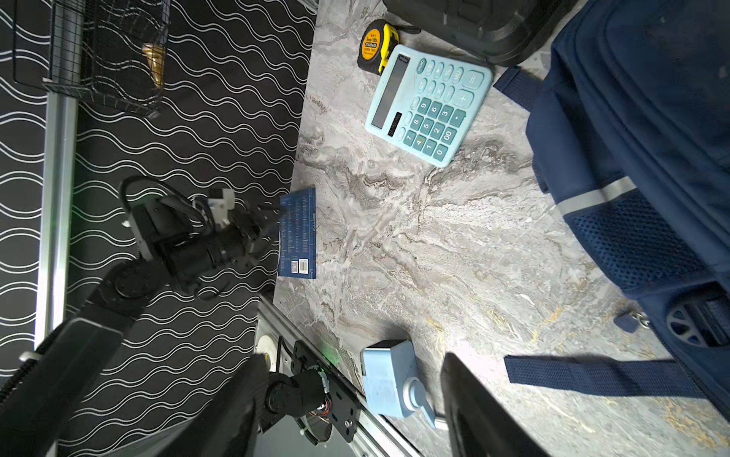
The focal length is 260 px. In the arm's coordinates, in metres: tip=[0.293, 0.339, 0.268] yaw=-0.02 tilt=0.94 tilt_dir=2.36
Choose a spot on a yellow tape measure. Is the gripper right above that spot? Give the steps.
Yellow tape measure: pixel (378, 42)
Going straight down, the gripper lands at: (525, 300)
Gap right in the image ≈ -0.164 m
Gap up in the image ≈ 0.358 m
Image right, in the arm's axes = (cos(yaw), sin(yaw)) = (cos(-0.02), sin(-0.02)) = (1.000, -0.020)
Image up, in the arm's axes = (-sin(yaw), cos(yaw)) = (0.020, 1.000)
Move = gap right * image right + gap up * image up = -0.164 * (1.000, -0.020) + 0.358 * (0.020, 1.000) = (-0.157, 0.361) m
Target = tip + move = (0.293, 0.339) + (-0.157, 0.361) = (0.136, 0.700) m
Distance to move = sqrt((-0.157)^2 + 0.361^2) = 0.394 m
Lined up (within 0.02 m)? 0.394 >= 0.02, so no
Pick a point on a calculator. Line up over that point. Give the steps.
Calculator: pixel (432, 89)
Going straight down, the gripper lands at: (525, 300)
Gap right in the image ≈ -0.085 m
Gap up in the image ≈ 0.254 m
Image right, in the arm's axes = (cos(yaw), sin(yaw)) = (cos(-0.02), sin(-0.02)) = (1.000, -0.020)
Image up, in the arm's axes = (-sin(yaw), cos(yaw)) = (0.020, 1.000)
Move = gap right * image right + gap up * image up = -0.085 * (1.000, -0.020) + 0.254 * (0.020, 1.000) = (-0.080, 0.256) m
Target = tip + move = (0.293, 0.339) + (-0.080, 0.256) = (0.213, 0.595) m
Distance to move = sqrt((-0.080)^2 + 0.256^2) = 0.268 m
Already lined up (within 0.02 m)? 0.268 >= 0.02, so no
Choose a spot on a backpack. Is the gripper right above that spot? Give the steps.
Backpack: pixel (629, 102)
Going straight down, the gripper lands at: (525, 300)
Gap right in the image ≈ 0.088 m
Gap up in the image ≈ 0.146 m
Image right, in the arm's axes = (cos(yaw), sin(yaw)) = (cos(-0.02), sin(-0.02)) = (1.000, -0.020)
Image up, in the arm's axes = (-sin(yaw), cos(yaw)) = (0.020, 1.000)
Move = gap right * image right + gap up * image up = 0.088 * (1.000, -0.020) + 0.146 * (0.020, 1.000) = (0.091, 0.144) m
Target = tip + move = (0.293, 0.339) + (0.091, 0.144) = (0.384, 0.483) m
Distance to move = sqrt(0.091^2 + 0.144^2) = 0.170 m
Lined up (within 0.02 m)? 0.170 >= 0.02, so no
